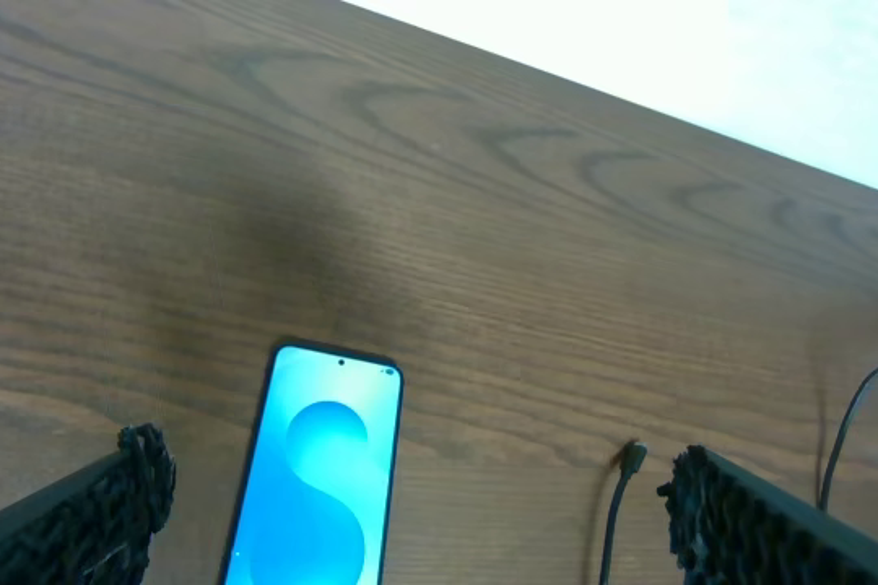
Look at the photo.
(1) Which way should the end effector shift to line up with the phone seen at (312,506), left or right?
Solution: Left
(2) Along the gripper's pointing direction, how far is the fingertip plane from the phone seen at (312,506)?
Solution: 11.7 cm
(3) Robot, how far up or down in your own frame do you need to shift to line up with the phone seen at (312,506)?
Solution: Down: 13.8 cm
